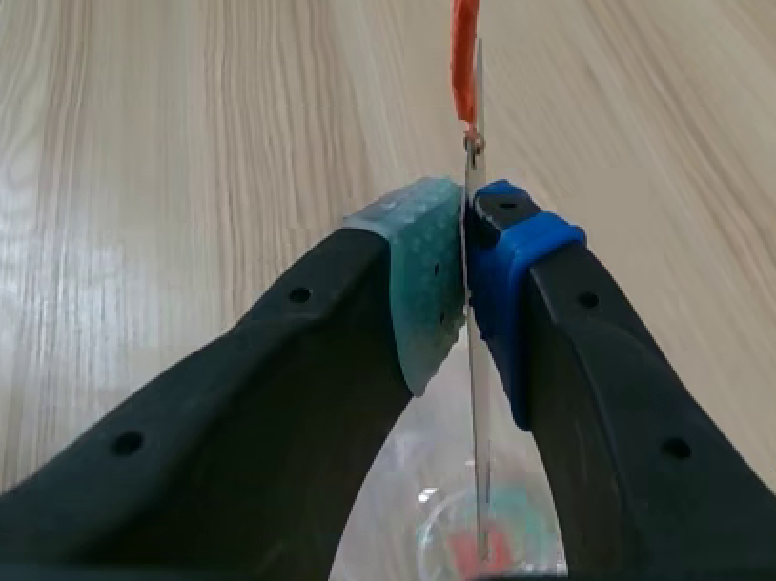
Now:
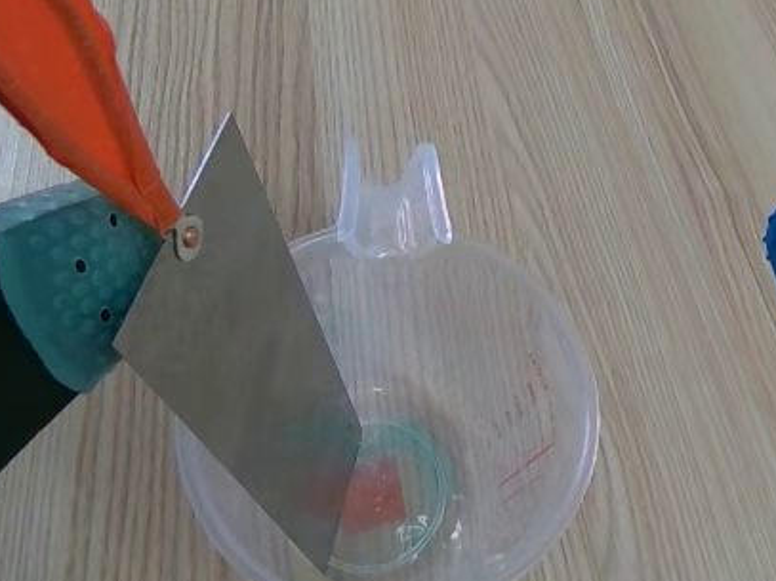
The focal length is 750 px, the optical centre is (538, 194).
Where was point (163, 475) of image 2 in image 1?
hidden
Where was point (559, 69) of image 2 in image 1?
[588, 148]
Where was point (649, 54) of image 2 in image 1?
[668, 116]
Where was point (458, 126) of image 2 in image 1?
hidden
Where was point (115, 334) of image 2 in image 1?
on the gripper
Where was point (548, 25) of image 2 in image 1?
[572, 111]
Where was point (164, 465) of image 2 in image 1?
hidden
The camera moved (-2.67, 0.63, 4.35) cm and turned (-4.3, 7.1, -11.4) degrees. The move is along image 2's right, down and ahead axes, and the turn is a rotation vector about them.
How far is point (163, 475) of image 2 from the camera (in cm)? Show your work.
Match in image 1: hidden, so can't triangulate
Estimated depth ≈ 23.2 cm
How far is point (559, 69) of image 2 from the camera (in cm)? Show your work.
Match in image 1: (588, 148)
Lens distortion: small
Without the rotation = (588, 148) rotated by (4.3, -7.1, 11.4) degrees = (509, 93)
Disparity in x = 509 − 559 = -50 px
Pixels from centre = 509 − 538 = -29 px
Depth = (focal length × move right − pixels from centre × move ahead) / disparity = (750 × (-2.67) − (-29) × 4.35) / (-50) = (-2002.5 − (-126.15)) / (-50) = -1876.35 / (-50) = 37.5 cm
